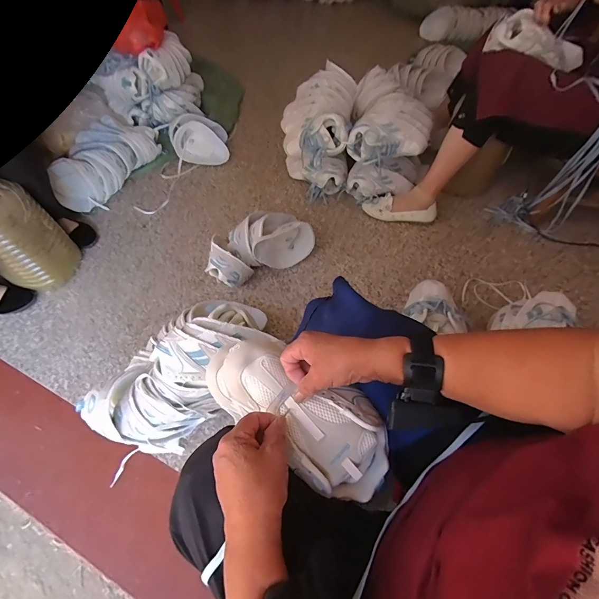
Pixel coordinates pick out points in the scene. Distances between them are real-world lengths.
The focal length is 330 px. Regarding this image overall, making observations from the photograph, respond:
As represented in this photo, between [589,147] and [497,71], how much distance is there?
0.30m

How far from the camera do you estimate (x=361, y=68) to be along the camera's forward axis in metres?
1.75

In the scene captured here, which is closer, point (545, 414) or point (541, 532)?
point (541, 532)

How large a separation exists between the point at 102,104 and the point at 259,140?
24.00 inches

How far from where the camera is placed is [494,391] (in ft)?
0.98

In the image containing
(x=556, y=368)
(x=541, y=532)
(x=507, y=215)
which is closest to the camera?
(x=541, y=532)

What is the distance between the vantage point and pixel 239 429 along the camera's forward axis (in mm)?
324

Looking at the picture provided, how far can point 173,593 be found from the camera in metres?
0.66

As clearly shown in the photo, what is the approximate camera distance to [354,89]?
3.632 ft

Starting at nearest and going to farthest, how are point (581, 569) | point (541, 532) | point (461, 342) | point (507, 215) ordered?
point (581, 569) < point (541, 532) < point (461, 342) < point (507, 215)

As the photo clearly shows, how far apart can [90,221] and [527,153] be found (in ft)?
4.65

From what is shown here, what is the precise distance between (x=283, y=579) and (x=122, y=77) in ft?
4.97

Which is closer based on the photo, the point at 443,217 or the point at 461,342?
the point at 461,342

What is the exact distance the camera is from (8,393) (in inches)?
33.17

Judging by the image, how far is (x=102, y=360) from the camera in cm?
89.6

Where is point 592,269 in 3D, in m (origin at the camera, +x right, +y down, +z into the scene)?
(0.846, -0.086, 0.962)

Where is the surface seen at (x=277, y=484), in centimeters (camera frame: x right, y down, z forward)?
(-2.0, 16.1, 29.0)

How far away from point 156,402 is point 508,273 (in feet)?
3.28

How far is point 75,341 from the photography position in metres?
0.93

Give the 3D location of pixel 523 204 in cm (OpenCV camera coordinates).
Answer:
(70.1, -29.9, 104.4)

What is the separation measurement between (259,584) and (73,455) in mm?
756

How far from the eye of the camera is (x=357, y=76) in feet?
5.82
